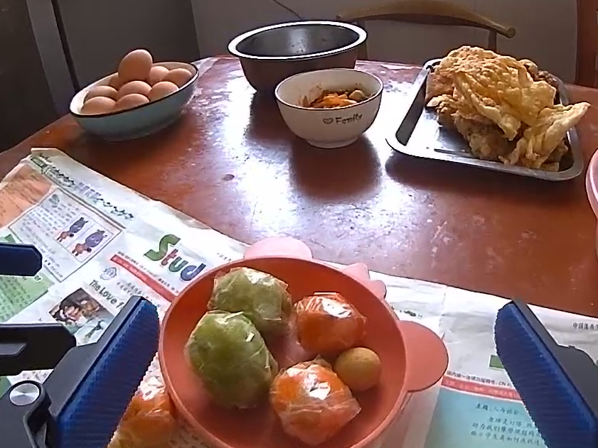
In terms of depth, which comes first from the camera: the metal tray located at 420,135 or the orange bowl located at 412,356? Use a full sentence.

In the depth comparison of the metal tray located at 420,135 and the orange bowl located at 412,356, the closer one is the orange bowl.

Let me know the depth of the white ceramic bowl located at 321,126. (Unit: cm) Use a full sentence.

From the lens, the white ceramic bowl located at 321,126 is about 42.8 cm away.

Find the real distance, not the image one, between the white ceramic bowl located at 321,126 and the orange bowl located at 412,356. (Unit: cm) Use a full sentence.

The direct distance between the white ceramic bowl located at 321,126 and the orange bowl located at 412,356 works out to 26.0 cm.

Looking at the white ceramic bowl located at 321,126, how wide is it, in cm? Use a full sentence.

The breadth of the white ceramic bowl located at 321,126 is about 10.0 cm.

